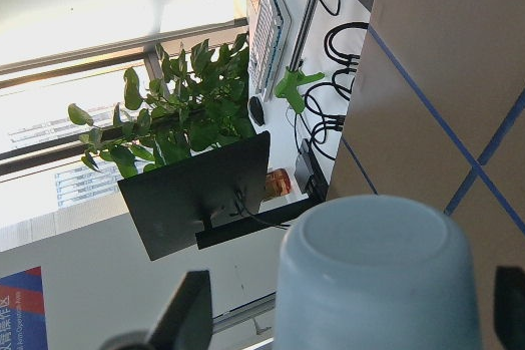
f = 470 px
Q1. What's the move from fingertips to the white cup, per gripper axis? Use a full sentence.
A1. The three-part move needed to put the fingertips on the white cup is 0 centimetres right, 2 centimetres up and 4 centimetres back.

